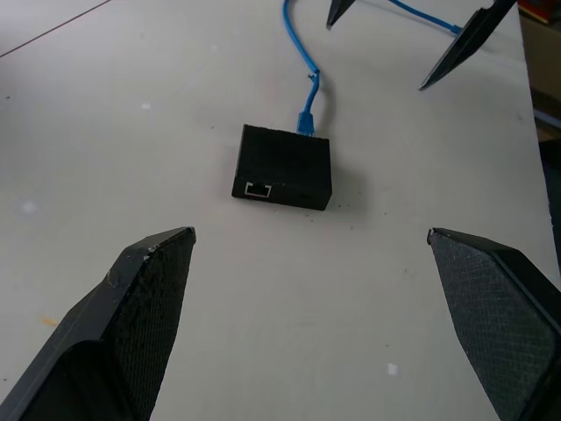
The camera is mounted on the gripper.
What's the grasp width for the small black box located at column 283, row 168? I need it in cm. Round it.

6

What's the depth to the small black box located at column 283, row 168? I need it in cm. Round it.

20

